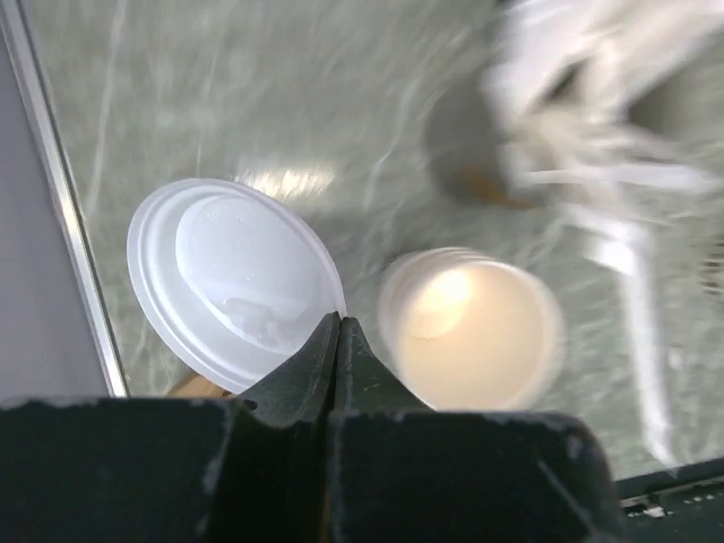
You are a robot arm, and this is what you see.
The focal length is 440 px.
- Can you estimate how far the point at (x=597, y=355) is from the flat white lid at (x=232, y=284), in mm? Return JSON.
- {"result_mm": 375}
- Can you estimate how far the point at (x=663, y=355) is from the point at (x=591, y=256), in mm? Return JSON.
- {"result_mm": 129}
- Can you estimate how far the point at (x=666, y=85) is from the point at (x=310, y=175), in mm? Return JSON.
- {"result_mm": 323}
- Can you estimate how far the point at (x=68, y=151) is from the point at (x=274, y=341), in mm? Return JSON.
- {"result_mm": 281}
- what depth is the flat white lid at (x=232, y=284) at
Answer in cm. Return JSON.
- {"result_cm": 17.5}
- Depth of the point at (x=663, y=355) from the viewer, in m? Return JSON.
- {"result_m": 0.425}
